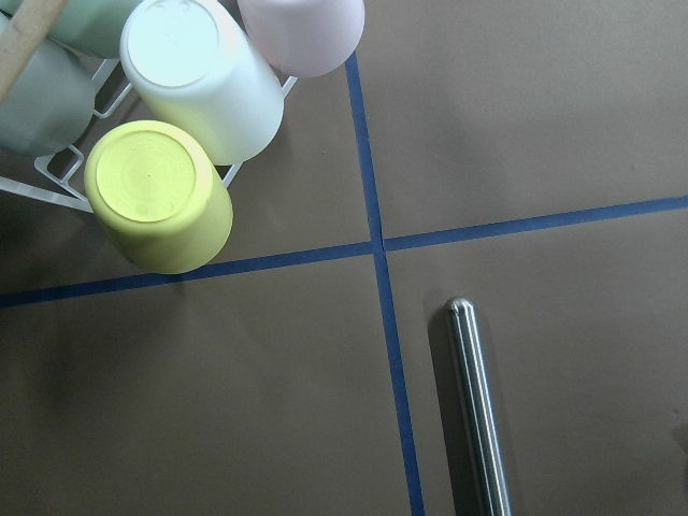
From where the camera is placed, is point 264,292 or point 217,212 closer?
point 217,212

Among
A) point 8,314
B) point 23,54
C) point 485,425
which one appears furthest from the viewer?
point 8,314

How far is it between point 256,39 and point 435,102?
0.529 feet

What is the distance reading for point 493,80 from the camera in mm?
391

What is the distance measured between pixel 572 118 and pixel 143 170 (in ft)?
1.051

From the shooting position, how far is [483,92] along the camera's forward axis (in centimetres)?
39.0

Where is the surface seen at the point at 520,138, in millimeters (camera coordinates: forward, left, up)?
(388, -137, 95)

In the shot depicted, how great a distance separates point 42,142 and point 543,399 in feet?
1.272

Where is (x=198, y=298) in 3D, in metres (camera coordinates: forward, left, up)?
(0.384, 0.112, -0.029)

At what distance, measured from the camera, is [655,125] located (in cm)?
38.8

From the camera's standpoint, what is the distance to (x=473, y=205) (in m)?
0.386

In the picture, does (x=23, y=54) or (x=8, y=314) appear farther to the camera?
(x=8, y=314)

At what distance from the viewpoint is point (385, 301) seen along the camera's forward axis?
383 millimetres

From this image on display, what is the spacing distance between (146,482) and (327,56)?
331 millimetres

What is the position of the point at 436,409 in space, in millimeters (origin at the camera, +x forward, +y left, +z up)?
(379, -70, -112)

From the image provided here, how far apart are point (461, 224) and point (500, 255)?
3.8 centimetres

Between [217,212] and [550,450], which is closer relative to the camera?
[217,212]

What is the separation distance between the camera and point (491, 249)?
0.385 m

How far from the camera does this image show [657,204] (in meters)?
0.386

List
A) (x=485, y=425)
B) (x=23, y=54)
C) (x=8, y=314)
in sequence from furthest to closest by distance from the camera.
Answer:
(x=8, y=314), (x=485, y=425), (x=23, y=54)

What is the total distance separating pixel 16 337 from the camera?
38.3 cm

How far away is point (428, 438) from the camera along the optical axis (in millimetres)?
378

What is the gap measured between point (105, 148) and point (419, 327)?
0.249 m
